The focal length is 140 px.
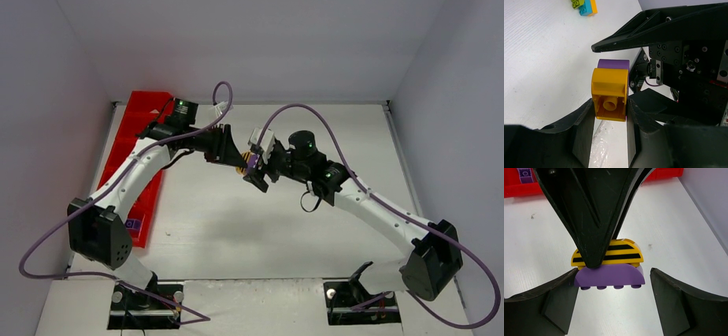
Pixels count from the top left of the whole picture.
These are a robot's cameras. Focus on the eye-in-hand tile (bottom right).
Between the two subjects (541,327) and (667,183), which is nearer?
(541,327)

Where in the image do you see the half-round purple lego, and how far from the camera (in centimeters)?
(609, 276), 11.8 centimeters

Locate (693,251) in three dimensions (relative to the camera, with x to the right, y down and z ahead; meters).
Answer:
(0.260, 0.000, 0.450)

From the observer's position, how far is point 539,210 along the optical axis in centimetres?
40.3

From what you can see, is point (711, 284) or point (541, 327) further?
point (711, 284)

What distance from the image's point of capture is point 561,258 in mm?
367

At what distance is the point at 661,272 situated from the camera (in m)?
0.123

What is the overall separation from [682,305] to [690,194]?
0.609m

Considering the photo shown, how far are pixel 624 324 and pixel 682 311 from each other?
30.4cm

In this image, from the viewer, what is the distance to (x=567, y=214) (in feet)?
0.327

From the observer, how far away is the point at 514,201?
398mm

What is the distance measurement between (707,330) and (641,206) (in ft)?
1.510

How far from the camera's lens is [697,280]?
1.366ft

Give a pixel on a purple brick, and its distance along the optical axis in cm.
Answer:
(524, 174), 39.0 cm

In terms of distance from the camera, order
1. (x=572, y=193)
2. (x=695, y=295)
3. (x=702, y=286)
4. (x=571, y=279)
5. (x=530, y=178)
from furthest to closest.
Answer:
(x=702, y=286)
(x=530, y=178)
(x=571, y=279)
(x=572, y=193)
(x=695, y=295)

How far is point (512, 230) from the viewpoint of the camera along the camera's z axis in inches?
14.54

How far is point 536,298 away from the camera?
2.84 inches

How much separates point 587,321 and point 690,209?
510 millimetres

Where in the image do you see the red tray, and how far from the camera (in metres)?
(525,189), 0.378 metres

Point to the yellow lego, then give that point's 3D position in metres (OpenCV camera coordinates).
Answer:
(619, 252), at (0.004, 0.001, 0.114)

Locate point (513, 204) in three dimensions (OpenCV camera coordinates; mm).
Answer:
(-294, -137, 394)
